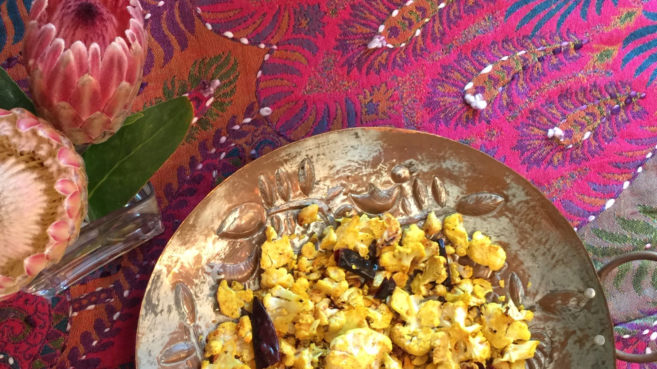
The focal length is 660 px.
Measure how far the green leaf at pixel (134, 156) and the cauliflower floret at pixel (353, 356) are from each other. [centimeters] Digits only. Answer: 17.8
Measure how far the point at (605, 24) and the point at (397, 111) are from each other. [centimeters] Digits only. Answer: 16.4
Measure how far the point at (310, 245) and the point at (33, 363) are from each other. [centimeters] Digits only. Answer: 19.8
